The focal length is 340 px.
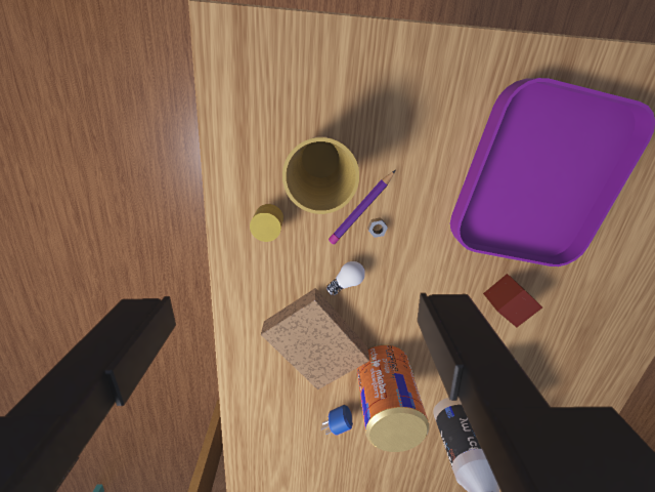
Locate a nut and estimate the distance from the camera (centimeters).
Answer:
(374, 223), 39.0 centimeters

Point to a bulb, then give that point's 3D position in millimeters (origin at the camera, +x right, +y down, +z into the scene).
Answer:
(347, 278), at (23, 38, 399)

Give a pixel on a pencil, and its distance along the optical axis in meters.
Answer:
(360, 208), 0.383 meters

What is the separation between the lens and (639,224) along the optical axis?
41.0 cm

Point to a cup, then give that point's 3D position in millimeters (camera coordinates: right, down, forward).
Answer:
[320,175], at (-7, -76, 372)

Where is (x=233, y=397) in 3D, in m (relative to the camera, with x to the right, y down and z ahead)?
(-0.141, 0.227, 0.514)

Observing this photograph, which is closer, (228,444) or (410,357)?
(410,357)

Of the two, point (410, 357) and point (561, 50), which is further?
point (410, 357)

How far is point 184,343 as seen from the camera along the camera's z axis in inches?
60.31

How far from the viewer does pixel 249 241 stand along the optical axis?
0.407 m

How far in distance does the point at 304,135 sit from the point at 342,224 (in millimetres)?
106

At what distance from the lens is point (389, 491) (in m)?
0.622

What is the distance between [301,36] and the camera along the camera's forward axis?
32.0cm

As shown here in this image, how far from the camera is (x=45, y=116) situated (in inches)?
44.25

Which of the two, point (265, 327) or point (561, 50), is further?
point (265, 327)

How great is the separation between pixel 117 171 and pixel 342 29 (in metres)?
1.165

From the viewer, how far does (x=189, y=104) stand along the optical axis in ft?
3.669

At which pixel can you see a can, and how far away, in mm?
(391, 401), 389 mm

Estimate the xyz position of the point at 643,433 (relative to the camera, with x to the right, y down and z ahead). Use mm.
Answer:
(1717, 1016, 1860)

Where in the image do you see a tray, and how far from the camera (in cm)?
(549, 170), 37.6 cm

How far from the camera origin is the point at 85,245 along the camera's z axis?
1.320m

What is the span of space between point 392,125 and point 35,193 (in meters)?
1.421

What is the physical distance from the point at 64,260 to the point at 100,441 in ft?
3.507
